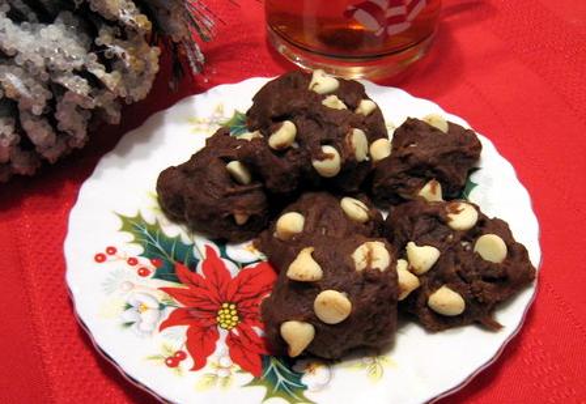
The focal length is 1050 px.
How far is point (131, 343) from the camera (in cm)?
36.4
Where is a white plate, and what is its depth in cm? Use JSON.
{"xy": [223, 377], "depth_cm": 35.8}
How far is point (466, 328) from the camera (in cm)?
37.4
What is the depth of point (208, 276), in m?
0.397
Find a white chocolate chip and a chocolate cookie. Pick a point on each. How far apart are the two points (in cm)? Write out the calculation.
White chocolate chip: pixel (406, 279), depth ≈ 36.6 cm
Chocolate cookie: pixel (328, 279), depth ≈ 35.6 cm
Offset across the image ≈ 2.7 cm
Depth offset = 36.6 - 35.6 = 1.0 cm
Total distance = √(offset across the image² + depth offset²) = √(2.7² + 1.0²) = 2.9 cm
